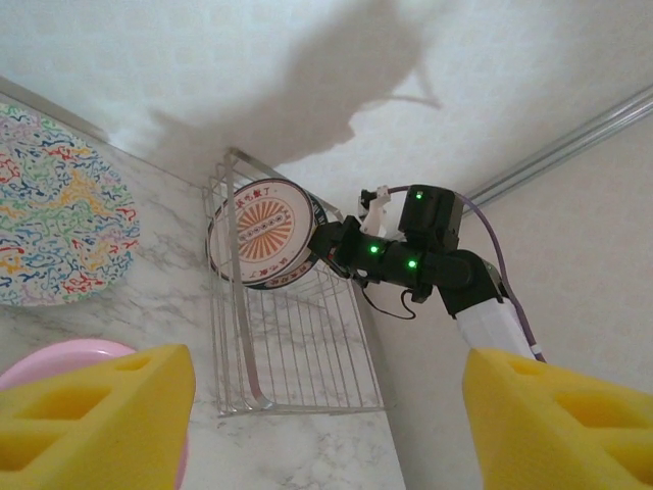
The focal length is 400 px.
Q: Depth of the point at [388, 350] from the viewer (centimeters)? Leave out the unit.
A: 91.9
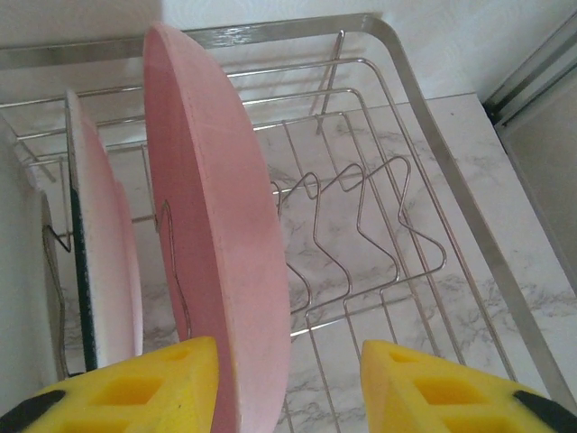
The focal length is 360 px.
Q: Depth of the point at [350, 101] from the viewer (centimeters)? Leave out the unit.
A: 33.6
